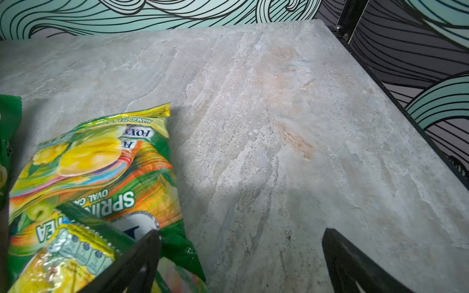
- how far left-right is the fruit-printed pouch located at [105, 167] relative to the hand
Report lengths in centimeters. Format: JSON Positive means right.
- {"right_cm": -10.7}
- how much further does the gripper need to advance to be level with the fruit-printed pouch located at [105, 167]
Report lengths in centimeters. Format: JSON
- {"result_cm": 4.9}
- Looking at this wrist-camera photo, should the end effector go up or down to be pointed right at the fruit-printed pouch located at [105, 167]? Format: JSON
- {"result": "up"}
